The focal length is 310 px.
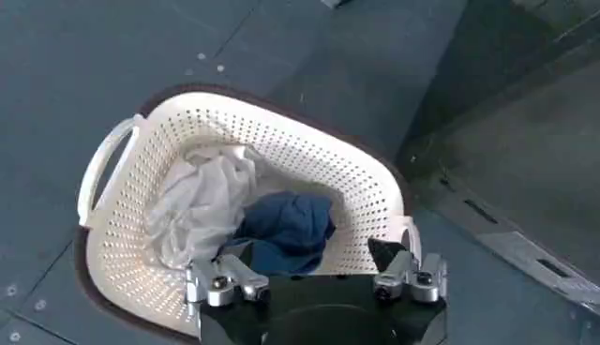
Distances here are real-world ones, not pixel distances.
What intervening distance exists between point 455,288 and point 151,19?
36.02 inches

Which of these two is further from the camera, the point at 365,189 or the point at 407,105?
the point at 407,105

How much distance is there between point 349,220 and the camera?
573mm

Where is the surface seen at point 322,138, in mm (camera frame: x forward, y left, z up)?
(474, -37, 53)

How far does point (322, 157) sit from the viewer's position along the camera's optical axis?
51.0 cm

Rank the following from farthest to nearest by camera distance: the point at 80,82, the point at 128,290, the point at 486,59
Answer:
the point at 486,59 → the point at 80,82 → the point at 128,290

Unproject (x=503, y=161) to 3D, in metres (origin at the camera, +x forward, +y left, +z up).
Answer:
(0.543, -0.364, 0.020)

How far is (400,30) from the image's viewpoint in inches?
31.99

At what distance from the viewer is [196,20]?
682 mm

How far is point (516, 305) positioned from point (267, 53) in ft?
2.77

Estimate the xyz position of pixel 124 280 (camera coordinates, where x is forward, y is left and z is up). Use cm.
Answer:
(40.5, 22.9, -14.2)

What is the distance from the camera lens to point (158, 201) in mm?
494

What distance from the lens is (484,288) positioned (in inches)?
29.02

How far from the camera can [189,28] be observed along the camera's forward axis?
2.229 feet

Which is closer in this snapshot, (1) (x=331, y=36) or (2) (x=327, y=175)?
(2) (x=327, y=175)

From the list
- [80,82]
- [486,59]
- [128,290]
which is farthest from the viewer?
[486,59]

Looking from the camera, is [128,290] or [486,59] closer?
[128,290]

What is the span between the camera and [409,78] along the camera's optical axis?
0.79 m

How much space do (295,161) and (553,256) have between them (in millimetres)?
593

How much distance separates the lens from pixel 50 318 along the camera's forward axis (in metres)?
0.50

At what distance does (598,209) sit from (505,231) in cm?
19.6

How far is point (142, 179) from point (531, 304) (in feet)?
2.98

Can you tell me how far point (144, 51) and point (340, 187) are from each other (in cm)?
50.3
